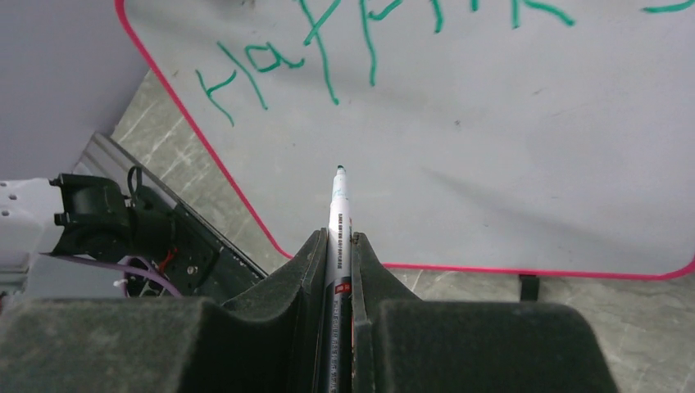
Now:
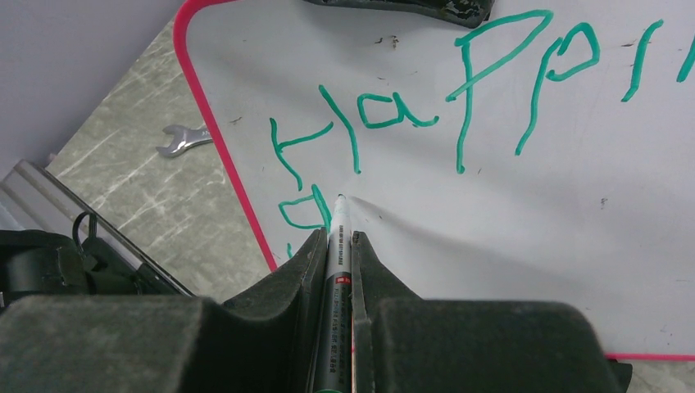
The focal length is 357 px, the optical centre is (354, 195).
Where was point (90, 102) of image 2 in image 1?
[139, 79]
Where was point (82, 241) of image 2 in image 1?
[135, 188]
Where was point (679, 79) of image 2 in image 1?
[472, 9]
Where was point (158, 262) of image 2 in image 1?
[188, 202]
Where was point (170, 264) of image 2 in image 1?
[195, 203]
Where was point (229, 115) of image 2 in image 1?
[170, 70]
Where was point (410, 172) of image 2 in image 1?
[301, 106]
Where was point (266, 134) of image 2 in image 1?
[197, 83]
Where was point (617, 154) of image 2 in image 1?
[450, 77]
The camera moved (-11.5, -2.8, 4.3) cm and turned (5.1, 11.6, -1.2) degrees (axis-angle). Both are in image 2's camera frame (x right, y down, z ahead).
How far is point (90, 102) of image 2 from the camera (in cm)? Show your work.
In image 1: (139, 79)
Lens distortion: small
Corrected for the turn = (139, 79) rotated by (-5.1, -11.6, 1.2) degrees = (36, 92)
Parallax in x = 36 - 90 = -54 px
Pixels from centre = 36 - 354 = -318 px
Depth = (focal length * move right - pixels from centre * move ahead) / parallax = (357 * (-11.5) - (-318) * 4.3) / (-54) = (-4105.5 - (-1367.4)) / (-54) = -2738.1 / (-54) = 50.7 cm
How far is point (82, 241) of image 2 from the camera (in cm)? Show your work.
In image 1: (135, 188)
Lens distortion: small
Corrected for the turn = (135, 188) rotated by (-5.1, -11.6, 1.2) degrees = (19, 215)
Parallax in x = 19 - 82 = -63 px
Pixels from centre = 19 - 354 = -335 px
Depth = (focal length * move right - pixels from centre * move ahead) / parallax = (357 * (-11.5) - (-335) * 4.3) / (-63) = (-4105.5 - (-1440.5)) / (-63) = -2665 / (-63) = 42.3 cm
